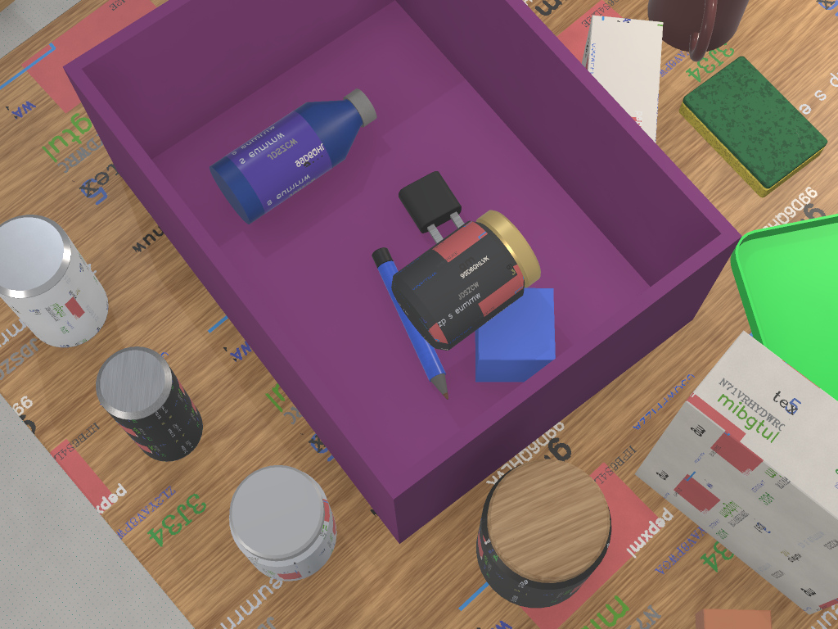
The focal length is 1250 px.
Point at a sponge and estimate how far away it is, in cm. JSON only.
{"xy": [752, 126], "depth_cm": 105.0}
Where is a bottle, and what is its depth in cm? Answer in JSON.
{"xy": [290, 154], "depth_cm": 100.8}
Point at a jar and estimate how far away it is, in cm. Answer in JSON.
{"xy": [466, 279], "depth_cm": 89.3}
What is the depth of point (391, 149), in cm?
106.9
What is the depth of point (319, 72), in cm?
109.5
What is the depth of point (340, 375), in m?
1.00
